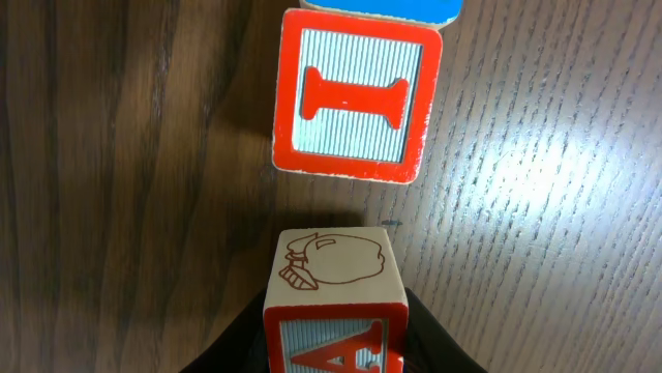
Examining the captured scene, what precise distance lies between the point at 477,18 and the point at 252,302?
0.306 ft

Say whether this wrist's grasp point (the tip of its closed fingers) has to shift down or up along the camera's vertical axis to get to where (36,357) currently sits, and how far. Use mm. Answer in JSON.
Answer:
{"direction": "down", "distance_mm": 24}

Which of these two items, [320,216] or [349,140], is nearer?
[349,140]

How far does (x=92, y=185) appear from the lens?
97 millimetres

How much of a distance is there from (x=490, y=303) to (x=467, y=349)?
0.02 m

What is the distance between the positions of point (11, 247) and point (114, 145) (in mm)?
47

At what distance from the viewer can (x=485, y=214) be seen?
4.11 inches

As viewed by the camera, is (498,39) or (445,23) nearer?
(445,23)

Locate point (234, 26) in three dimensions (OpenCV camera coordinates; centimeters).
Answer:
(-2.6, -4.2, 8.7)

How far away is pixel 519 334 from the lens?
0.12 m

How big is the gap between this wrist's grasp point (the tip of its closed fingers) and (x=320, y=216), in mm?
26

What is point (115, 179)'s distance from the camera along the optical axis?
3.81 inches

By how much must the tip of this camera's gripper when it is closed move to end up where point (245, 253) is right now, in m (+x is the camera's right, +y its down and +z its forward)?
(-0.026, -0.013, 0.009)

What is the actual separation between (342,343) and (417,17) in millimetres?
66

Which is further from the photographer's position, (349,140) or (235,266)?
(235,266)

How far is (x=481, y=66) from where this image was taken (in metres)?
0.09

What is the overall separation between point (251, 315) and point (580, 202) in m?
0.10

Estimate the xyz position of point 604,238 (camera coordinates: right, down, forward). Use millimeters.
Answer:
(88, 17, 108)

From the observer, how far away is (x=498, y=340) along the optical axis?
0.12 meters

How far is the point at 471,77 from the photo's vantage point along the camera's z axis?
0.304 feet

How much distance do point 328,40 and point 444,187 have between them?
5.9cm

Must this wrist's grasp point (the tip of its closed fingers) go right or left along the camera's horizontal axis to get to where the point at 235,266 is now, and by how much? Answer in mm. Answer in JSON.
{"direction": "left", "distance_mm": 30}

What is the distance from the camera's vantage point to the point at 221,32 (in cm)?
8.7

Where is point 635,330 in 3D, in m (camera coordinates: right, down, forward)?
(0.107, 0.051, 0.118)

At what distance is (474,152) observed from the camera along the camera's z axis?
3.88 inches
